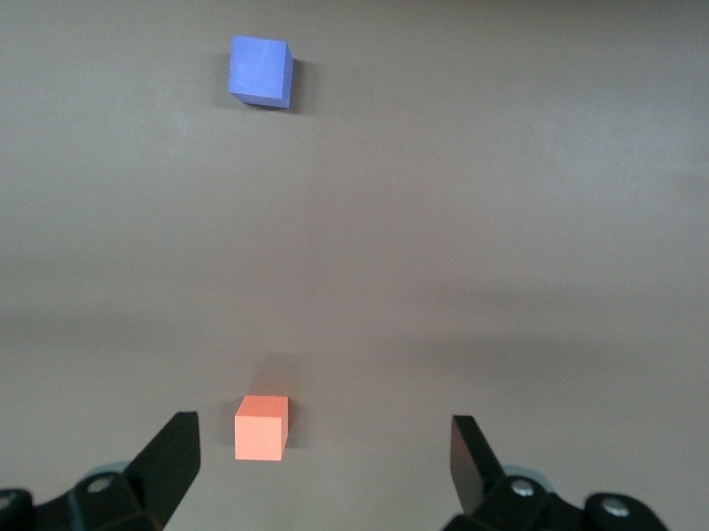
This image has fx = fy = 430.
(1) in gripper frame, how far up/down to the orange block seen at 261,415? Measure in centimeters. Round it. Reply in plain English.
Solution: The up/down offset of the orange block seen at 261,415 from the tool axis, in the end effector's frame, is 18cm down.
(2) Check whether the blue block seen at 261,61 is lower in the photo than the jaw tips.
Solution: No.
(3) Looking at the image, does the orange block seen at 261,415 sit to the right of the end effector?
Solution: No
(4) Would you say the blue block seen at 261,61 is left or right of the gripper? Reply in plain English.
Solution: Compared with the jaws, the blue block seen at 261,61 is off to the left.
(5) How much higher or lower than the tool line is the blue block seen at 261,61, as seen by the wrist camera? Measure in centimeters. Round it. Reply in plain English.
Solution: Relative to where the jaws point in the wrist view, the blue block seen at 261,61 is 25cm up.
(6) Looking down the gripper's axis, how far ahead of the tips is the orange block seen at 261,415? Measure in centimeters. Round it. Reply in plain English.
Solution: The remaining forward travel before the fingers are even with the orange block seen at 261,415 is 38cm.
